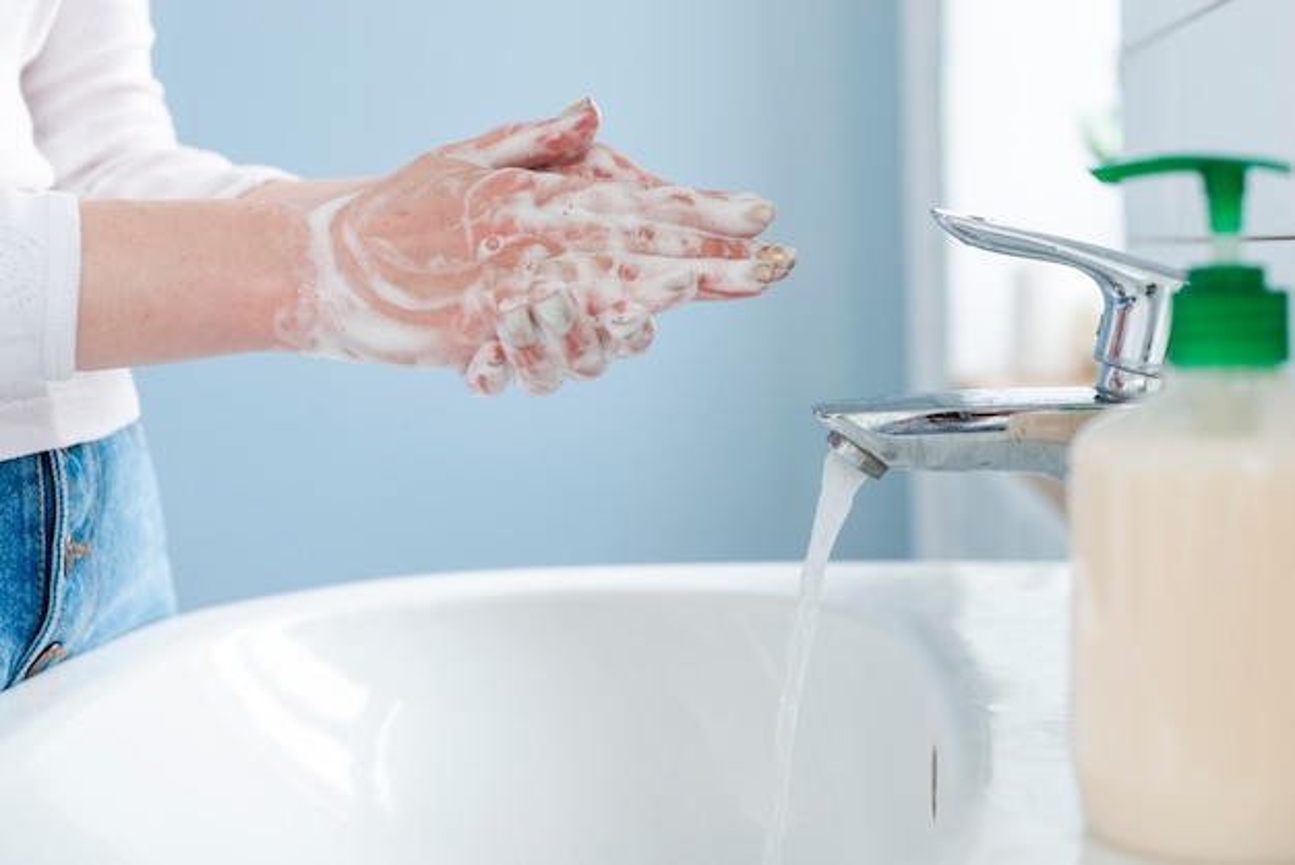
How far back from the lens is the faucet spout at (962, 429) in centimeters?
~87.2 cm
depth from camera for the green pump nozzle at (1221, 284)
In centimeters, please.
~65.2 cm
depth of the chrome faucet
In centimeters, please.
~86.5 cm
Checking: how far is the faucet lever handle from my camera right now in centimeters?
~85.2 cm
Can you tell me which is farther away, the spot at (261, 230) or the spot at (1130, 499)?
The spot at (261, 230)
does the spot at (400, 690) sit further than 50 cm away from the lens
Yes
